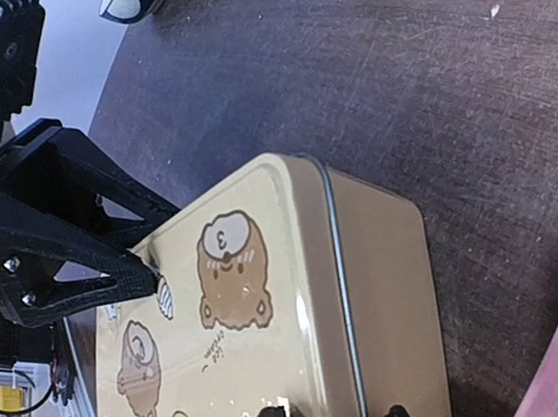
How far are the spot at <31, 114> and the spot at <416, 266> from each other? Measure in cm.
67.0 cm
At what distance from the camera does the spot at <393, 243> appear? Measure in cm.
11.6 cm
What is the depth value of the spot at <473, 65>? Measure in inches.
5.2 in
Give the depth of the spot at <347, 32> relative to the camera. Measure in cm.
18.6 cm
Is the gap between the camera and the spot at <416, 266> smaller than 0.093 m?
No
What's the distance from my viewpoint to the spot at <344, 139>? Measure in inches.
6.8 in
